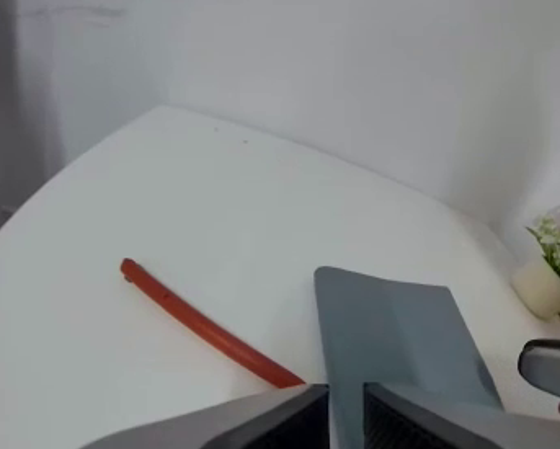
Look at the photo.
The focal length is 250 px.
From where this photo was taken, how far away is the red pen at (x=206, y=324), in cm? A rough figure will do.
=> I'd say 15 centimetres.
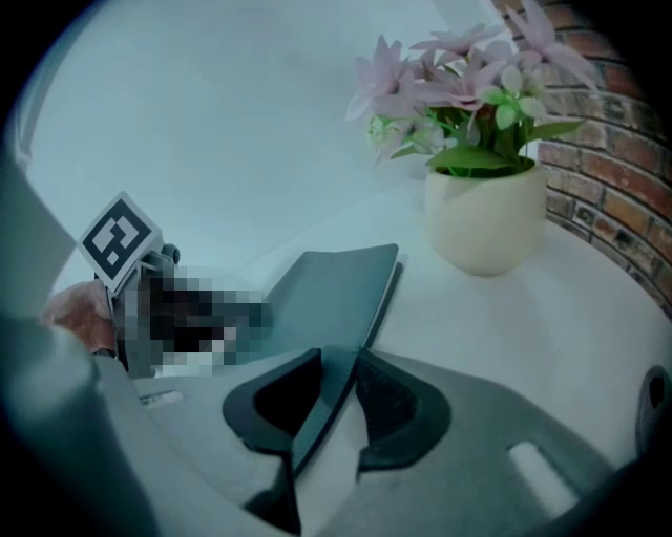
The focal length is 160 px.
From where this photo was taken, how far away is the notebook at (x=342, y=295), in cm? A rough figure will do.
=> I'd say 14 centimetres.
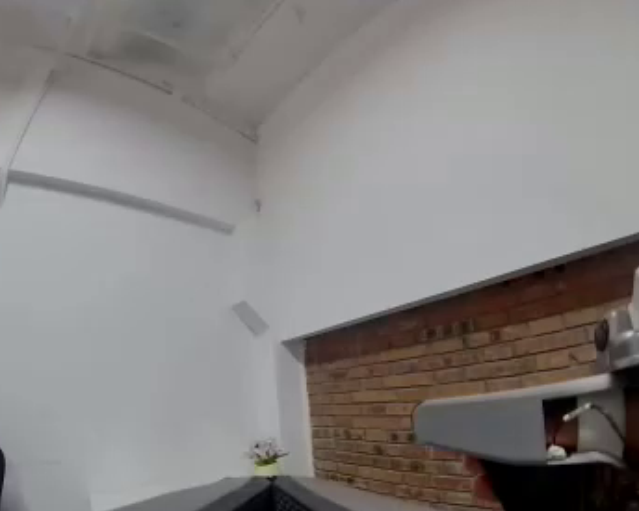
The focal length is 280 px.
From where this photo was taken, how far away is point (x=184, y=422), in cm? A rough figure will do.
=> I'd say 106 centimetres.
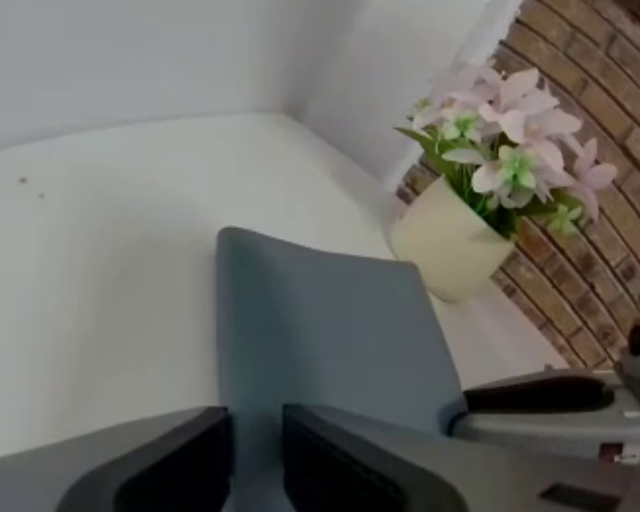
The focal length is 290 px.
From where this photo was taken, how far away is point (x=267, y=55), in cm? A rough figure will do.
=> I'd say 31 centimetres.
